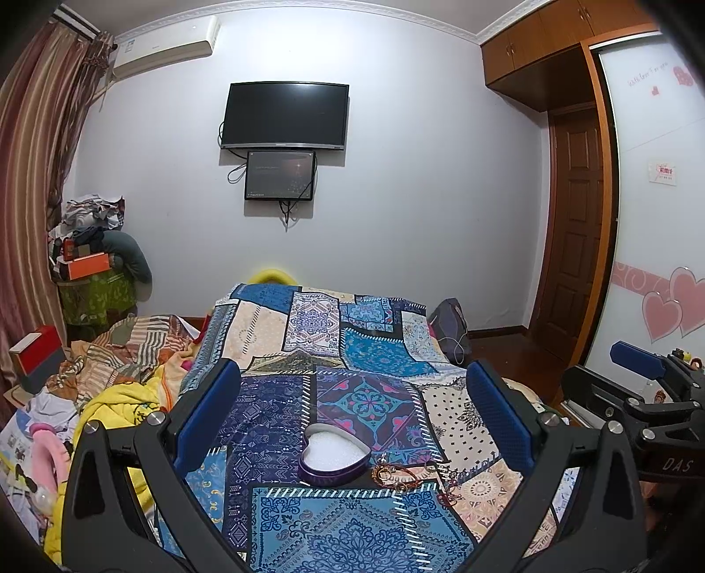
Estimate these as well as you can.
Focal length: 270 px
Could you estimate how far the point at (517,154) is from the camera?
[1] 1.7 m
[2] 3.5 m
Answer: 1
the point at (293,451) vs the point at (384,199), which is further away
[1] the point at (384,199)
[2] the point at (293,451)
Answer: 1
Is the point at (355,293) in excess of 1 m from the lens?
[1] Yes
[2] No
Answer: 1
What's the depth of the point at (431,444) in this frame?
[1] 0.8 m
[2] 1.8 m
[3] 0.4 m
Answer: 3
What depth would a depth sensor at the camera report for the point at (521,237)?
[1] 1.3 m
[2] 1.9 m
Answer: 2
